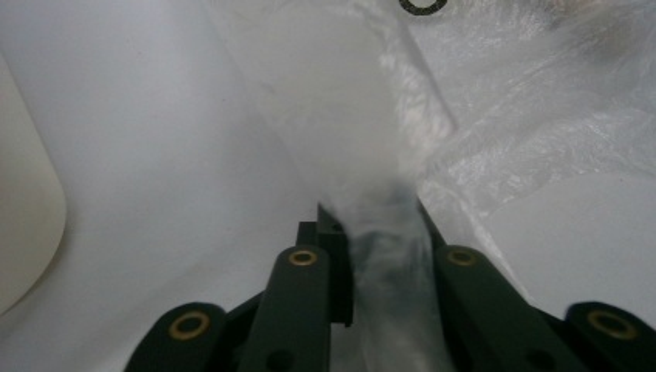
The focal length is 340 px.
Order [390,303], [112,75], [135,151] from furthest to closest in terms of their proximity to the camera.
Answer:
[112,75] > [135,151] > [390,303]

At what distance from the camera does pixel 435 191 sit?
0.338 feet

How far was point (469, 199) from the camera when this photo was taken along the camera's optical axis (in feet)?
0.33

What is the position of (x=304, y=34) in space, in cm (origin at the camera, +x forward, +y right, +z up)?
(16.2, -1.2, 7.3)

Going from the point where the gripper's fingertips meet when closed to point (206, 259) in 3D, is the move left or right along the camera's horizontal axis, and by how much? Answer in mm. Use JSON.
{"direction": "left", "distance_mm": 49}

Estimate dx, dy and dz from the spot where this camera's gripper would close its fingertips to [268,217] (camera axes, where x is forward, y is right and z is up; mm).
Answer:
(3, -30, -3)

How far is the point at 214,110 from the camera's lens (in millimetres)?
140

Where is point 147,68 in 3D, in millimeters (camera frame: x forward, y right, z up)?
(151, -82, 53)

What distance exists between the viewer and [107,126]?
13.5 centimetres

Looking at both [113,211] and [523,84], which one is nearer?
[113,211]

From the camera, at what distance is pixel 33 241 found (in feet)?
0.30

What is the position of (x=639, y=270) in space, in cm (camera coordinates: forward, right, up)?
(10.8, 10.1, -2.7)

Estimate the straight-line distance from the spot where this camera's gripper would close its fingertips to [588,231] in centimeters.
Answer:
8.1

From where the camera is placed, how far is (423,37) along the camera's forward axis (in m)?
0.16

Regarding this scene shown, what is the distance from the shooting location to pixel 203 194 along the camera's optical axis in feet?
0.40

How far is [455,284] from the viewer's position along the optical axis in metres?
0.07

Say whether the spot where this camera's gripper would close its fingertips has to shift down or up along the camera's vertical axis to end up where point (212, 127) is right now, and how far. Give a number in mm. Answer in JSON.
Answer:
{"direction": "up", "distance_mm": 31}

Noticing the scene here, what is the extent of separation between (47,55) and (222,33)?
8.1 cm

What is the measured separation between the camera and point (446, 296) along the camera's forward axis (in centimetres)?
6.6

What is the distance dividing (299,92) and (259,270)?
0.07 m

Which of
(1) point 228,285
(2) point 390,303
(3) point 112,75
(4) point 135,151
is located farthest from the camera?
(3) point 112,75

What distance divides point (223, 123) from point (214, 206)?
0.124ft

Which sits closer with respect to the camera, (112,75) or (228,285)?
(228,285)

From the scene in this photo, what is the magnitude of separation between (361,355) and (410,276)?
2.2 centimetres

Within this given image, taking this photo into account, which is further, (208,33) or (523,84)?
(208,33)

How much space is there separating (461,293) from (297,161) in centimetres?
6.7

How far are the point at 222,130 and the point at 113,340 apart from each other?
0.260ft
